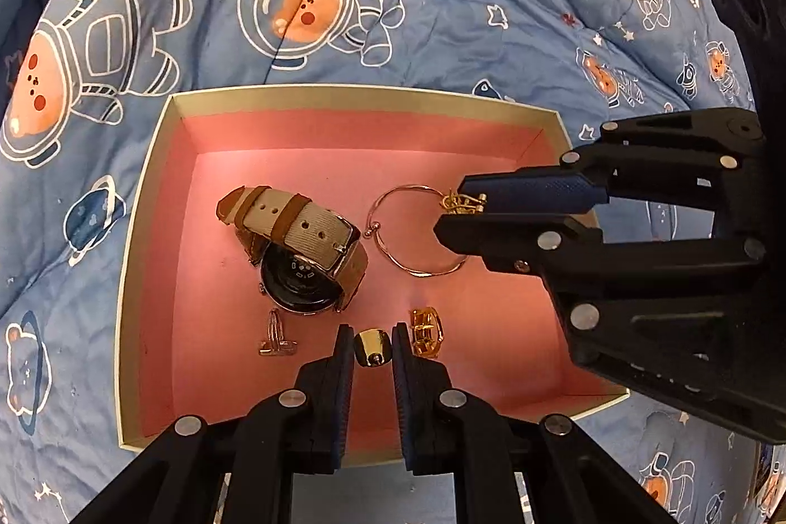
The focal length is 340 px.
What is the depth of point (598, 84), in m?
0.255
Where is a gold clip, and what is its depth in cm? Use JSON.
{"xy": [454, 202], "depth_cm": 13.4}
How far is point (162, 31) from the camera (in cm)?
11.1
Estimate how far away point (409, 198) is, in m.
0.181
